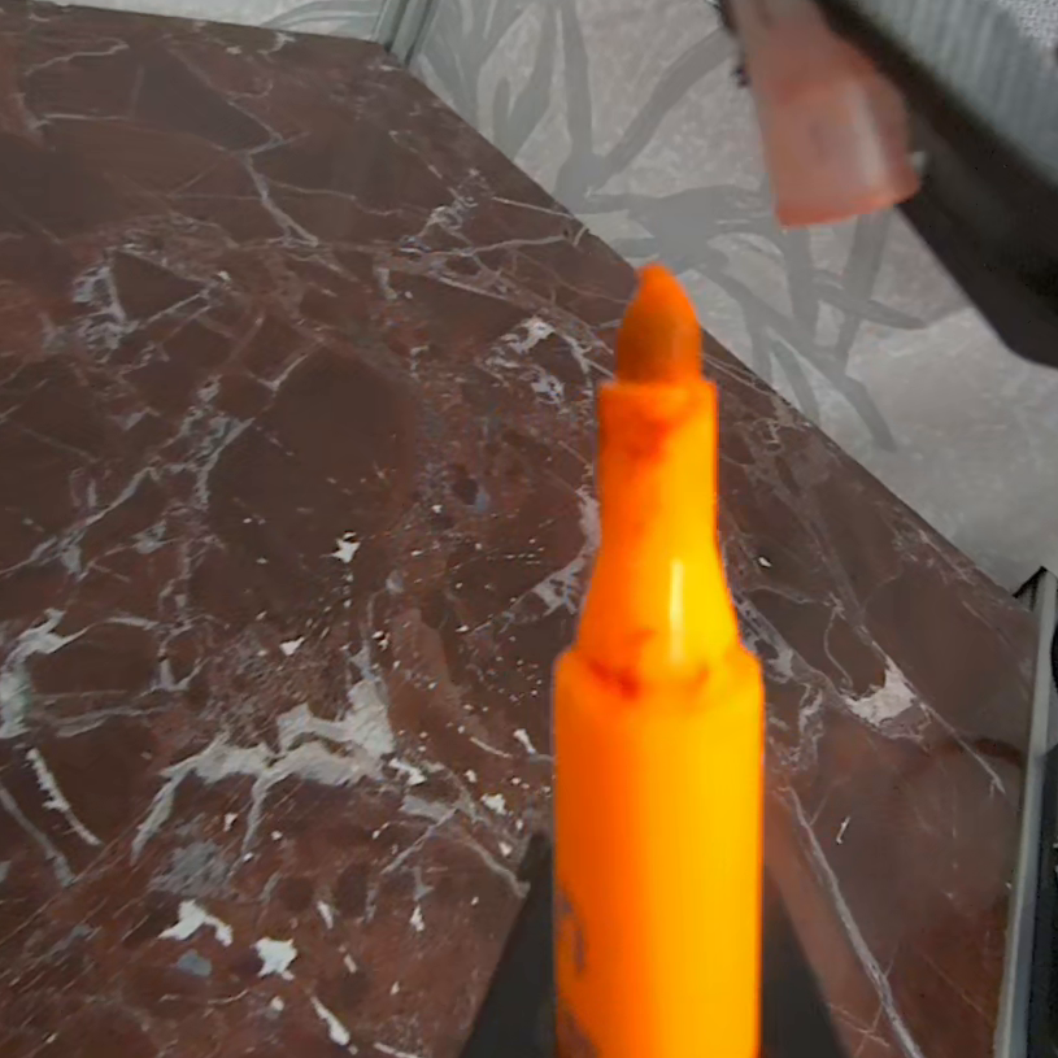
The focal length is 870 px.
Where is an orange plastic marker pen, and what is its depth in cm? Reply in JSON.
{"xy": [660, 739], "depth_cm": 5.7}
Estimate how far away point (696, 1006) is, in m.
0.059
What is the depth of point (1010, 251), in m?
0.116
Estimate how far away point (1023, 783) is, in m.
0.481
